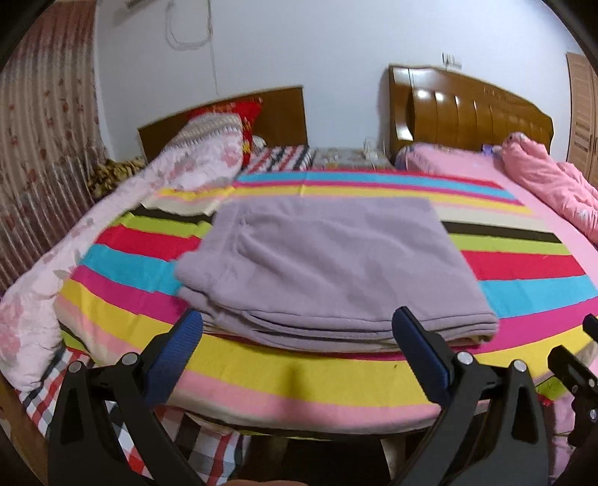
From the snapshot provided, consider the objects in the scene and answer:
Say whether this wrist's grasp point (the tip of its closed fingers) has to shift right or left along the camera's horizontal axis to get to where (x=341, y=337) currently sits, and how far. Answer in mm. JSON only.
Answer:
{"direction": "right", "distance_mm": 35}

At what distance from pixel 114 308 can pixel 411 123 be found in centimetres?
173.2

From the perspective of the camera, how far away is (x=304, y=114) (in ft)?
4.77

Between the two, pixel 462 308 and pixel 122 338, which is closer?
pixel 462 308

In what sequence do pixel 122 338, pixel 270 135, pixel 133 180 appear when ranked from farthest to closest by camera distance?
1. pixel 270 135
2. pixel 133 180
3. pixel 122 338

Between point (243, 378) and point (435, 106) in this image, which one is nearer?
point (243, 378)

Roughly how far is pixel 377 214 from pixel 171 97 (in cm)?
199.3

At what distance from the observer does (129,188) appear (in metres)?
1.05

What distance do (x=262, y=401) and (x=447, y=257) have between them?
0.789 ft

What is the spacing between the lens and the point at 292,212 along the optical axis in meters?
0.30

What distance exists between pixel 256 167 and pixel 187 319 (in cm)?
129.1

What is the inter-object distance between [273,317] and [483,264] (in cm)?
30.9

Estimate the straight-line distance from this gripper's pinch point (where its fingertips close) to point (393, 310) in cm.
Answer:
9.4

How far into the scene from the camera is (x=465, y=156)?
1077 millimetres

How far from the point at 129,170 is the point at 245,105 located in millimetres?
1143

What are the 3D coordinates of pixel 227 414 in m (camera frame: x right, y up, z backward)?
(-0.062, -0.151, -0.160)

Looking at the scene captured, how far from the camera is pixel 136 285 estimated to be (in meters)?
0.30

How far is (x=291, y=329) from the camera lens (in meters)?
0.18

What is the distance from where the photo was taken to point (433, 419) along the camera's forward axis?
13.2 centimetres

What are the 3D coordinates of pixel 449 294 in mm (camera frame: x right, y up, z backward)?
(143, -46, -180)

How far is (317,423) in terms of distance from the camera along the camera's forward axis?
0.14 metres

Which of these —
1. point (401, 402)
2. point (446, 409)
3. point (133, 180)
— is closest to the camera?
point (446, 409)

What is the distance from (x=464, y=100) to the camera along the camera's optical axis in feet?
3.50

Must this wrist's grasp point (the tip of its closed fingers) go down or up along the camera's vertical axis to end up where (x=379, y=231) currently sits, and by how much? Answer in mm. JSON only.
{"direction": "up", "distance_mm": 52}

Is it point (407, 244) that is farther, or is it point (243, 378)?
point (407, 244)

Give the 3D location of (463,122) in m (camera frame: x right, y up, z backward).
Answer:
(1.170, 0.872, -1.135)

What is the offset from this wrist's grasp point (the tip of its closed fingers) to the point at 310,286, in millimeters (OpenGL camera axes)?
(13, -3, -83)
